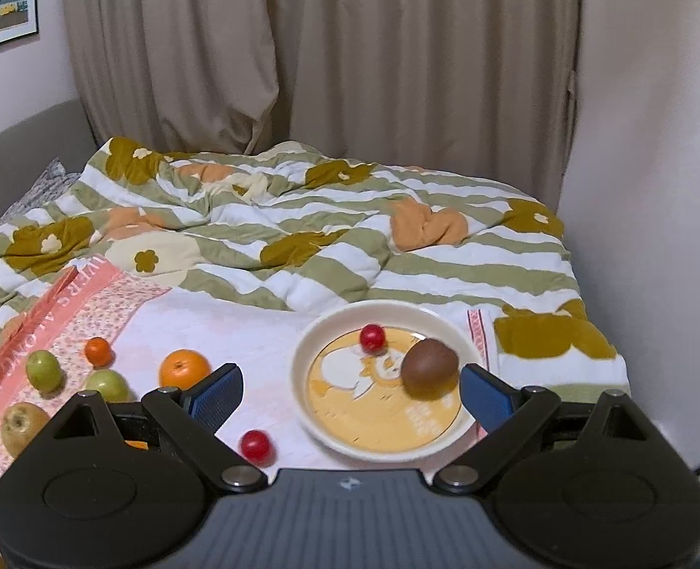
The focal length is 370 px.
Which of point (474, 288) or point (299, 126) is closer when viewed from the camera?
point (474, 288)

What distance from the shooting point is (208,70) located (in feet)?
3.936

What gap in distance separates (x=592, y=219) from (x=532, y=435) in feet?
3.805

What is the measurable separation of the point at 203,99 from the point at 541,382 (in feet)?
4.776

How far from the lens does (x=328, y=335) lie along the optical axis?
0.415 m

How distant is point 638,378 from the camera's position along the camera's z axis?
654mm

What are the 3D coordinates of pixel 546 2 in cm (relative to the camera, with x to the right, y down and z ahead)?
(68.8, -98.3, 87.1)

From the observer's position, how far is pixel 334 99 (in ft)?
4.332

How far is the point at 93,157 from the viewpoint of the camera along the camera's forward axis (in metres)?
1.042

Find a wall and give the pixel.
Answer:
(661,174)

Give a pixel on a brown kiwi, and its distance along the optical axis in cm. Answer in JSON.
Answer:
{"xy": [429, 367], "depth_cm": 35.2}

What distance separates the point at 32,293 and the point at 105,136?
102.4cm

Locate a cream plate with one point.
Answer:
(316, 412)

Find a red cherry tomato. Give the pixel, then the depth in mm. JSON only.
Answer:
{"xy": [372, 336], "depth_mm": 400}

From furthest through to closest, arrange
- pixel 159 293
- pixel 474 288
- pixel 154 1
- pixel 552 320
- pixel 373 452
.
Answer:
1. pixel 154 1
2. pixel 474 288
3. pixel 552 320
4. pixel 159 293
5. pixel 373 452

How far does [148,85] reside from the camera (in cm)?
126.5

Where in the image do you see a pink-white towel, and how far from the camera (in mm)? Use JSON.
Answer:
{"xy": [224, 323], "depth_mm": 450}

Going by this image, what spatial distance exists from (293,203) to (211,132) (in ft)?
2.019

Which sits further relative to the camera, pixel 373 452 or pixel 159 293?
pixel 159 293

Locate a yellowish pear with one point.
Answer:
(19,422)

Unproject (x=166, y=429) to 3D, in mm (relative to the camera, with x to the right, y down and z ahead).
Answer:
(-40, 32, 69)

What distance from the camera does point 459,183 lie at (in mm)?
1210

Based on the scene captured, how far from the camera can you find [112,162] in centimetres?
105.3
